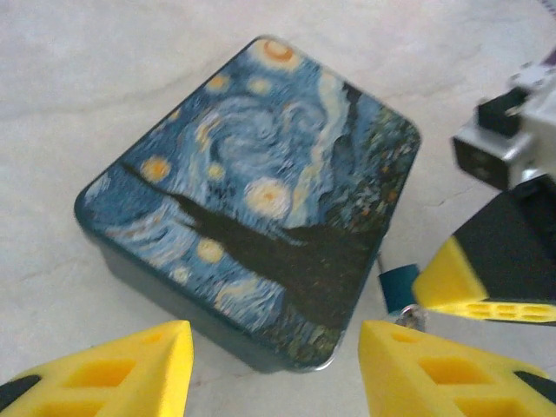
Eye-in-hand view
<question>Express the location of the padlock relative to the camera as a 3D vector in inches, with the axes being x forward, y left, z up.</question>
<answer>(7.8, -2.9, -1.8)</answer>
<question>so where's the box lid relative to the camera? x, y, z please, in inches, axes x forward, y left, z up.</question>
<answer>(6.8, 0.2, 0.5)</answer>
